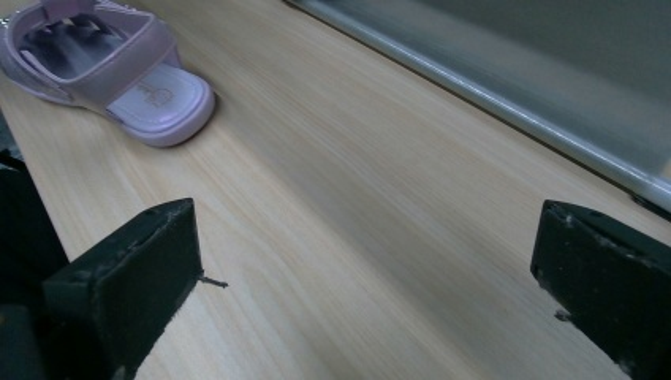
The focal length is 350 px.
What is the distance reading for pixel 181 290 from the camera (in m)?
0.078

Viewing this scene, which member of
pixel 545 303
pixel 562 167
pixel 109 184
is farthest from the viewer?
pixel 109 184

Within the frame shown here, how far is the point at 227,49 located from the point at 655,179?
0.263 metres

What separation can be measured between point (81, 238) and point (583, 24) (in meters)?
0.329

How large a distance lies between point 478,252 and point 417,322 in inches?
1.67

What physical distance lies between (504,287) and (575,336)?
1.16 inches

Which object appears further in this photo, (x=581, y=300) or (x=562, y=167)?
(x=562, y=167)

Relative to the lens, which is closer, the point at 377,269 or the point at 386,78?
the point at 377,269

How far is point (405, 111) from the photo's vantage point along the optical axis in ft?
0.665

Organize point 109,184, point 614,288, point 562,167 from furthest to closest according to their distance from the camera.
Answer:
point 109,184 → point 562,167 → point 614,288

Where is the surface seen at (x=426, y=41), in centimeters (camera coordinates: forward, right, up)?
(23.0, 6.1, 9.9)

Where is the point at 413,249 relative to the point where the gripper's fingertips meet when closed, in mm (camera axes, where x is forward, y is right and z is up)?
(45, 27, -21)

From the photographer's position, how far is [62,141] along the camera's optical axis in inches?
8.70

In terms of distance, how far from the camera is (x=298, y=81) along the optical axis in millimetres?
227

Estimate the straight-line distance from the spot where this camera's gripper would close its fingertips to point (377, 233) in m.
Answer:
0.055

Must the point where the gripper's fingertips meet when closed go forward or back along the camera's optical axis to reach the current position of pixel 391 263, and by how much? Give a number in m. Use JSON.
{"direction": "forward", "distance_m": 0.043}

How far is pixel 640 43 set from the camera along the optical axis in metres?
0.209

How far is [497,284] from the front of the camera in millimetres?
146

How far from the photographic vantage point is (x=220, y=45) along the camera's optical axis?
25.8cm

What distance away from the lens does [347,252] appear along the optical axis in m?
0.160

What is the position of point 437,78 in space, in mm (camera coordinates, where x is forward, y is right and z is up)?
(208, 62, 67)

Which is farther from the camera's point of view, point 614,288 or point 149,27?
point 149,27

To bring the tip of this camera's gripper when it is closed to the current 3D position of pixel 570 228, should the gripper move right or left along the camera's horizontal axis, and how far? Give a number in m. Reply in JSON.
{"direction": "right", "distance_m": 0.044}

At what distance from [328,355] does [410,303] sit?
0.131 feet

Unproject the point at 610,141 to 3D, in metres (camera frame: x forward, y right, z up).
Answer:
(0.174, 0.141, 0.024)

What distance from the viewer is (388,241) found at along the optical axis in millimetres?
161

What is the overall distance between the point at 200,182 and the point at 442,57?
6.54 inches
